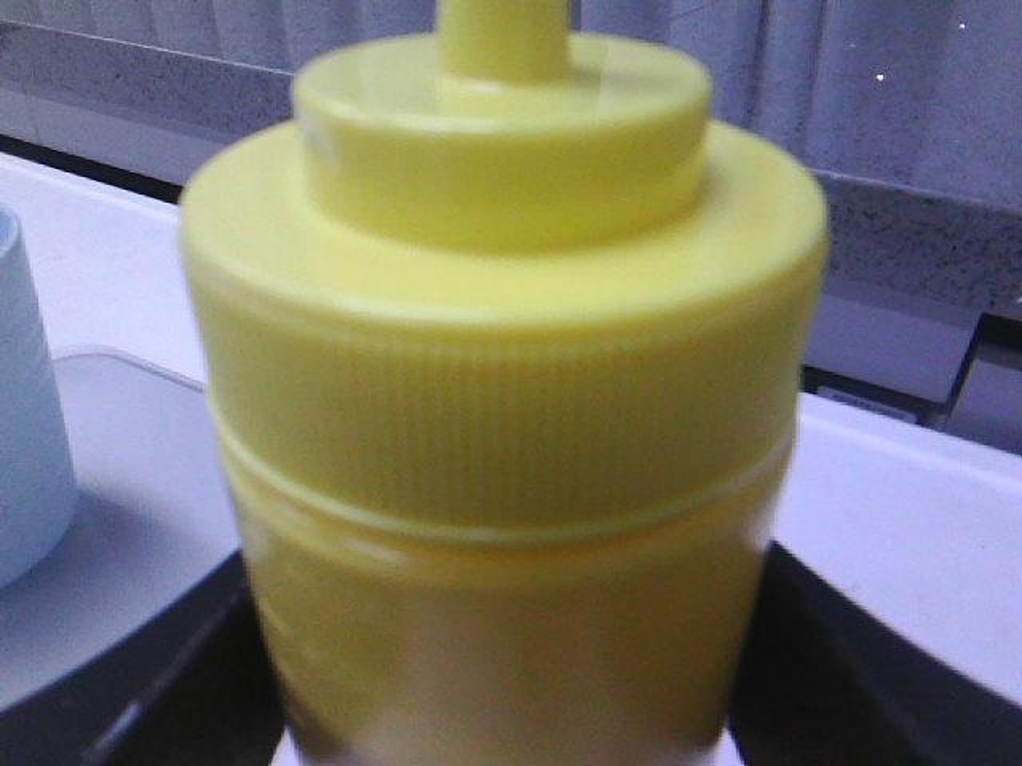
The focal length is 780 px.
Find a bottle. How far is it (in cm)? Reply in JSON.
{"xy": [505, 288], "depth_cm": 5.8}
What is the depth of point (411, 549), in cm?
6.4
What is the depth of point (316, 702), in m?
0.07
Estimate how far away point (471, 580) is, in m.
0.06
